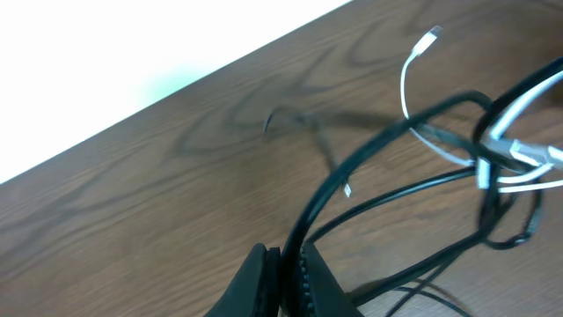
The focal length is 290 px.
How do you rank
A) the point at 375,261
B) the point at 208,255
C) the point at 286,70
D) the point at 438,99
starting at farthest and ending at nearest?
1. the point at 286,70
2. the point at 438,99
3. the point at 208,255
4. the point at 375,261

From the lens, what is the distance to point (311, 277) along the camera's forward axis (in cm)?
7.1

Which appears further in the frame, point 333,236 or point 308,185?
point 308,185

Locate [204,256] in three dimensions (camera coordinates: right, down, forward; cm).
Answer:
(-10.1, 12.5, 36.3)

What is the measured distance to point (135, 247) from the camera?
382 mm

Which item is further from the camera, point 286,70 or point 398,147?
point 286,70

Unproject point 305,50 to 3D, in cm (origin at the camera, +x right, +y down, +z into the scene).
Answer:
(3.5, -17.1, 45.3)

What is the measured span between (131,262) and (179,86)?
27.0 cm

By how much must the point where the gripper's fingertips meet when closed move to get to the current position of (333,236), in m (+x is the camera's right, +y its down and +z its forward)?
(0.062, 0.061, 0.253)

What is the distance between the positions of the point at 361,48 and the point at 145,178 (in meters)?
0.38

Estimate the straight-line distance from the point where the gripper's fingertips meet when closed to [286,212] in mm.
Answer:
275

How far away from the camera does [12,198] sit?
0.44 metres

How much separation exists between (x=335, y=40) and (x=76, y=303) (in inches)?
20.51

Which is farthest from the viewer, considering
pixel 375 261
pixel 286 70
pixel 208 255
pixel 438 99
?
pixel 286 70

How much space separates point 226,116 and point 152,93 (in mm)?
126

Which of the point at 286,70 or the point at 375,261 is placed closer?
the point at 375,261

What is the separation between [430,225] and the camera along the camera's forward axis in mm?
336

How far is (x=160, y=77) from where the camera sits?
16.84 inches

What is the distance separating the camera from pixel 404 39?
1.417 ft

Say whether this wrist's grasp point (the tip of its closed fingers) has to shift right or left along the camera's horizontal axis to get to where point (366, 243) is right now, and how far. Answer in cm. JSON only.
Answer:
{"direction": "right", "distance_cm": 9.9}

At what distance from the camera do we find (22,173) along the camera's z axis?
45.3cm

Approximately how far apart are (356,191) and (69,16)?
0.38 m

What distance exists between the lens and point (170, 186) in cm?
40.6

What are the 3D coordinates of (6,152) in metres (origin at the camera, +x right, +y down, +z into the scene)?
(-0.403, -0.009, 0.411)

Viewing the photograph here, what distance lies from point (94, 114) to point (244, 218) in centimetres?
27.9

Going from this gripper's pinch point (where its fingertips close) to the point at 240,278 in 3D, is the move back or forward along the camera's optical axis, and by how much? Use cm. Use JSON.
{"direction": "back", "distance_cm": 2.6}

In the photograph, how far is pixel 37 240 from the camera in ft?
1.34
